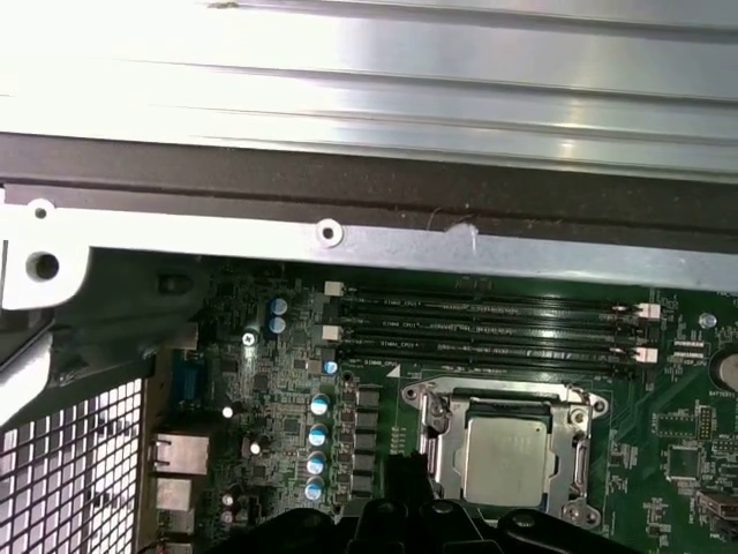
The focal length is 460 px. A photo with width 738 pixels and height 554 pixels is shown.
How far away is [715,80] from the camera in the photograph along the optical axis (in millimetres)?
246

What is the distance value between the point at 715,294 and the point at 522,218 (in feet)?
0.697

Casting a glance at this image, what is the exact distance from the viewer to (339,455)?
0.225 metres

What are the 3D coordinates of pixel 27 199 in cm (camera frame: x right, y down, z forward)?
(-5.9, -1.5, 7.8)

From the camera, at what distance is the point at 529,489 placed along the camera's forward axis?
0.717 ft

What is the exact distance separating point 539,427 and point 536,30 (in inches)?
8.25

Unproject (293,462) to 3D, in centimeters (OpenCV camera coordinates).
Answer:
(-3.7, 8.9, 22.6)

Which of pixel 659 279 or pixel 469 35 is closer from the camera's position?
pixel 659 279

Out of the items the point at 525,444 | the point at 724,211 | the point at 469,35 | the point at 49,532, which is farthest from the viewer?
the point at 469,35

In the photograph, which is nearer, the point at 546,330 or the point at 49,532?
the point at 49,532

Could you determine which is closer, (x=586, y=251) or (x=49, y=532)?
(x=586, y=251)

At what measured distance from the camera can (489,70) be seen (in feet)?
0.819

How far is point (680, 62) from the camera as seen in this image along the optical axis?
246mm

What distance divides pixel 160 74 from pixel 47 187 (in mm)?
210

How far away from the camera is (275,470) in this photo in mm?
226

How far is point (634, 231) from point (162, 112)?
0.833 ft

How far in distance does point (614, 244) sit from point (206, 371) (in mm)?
198

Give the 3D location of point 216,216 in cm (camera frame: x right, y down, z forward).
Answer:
(-2.6, -1.2, 7.8)

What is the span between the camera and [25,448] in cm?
12.6

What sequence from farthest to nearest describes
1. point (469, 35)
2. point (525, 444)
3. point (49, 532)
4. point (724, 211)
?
point (469, 35)
point (525, 444)
point (49, 532)
point (724, 211)

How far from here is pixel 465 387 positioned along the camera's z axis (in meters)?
0.225

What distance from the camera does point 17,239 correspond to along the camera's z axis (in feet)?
0.259

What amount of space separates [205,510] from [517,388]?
0.542ft
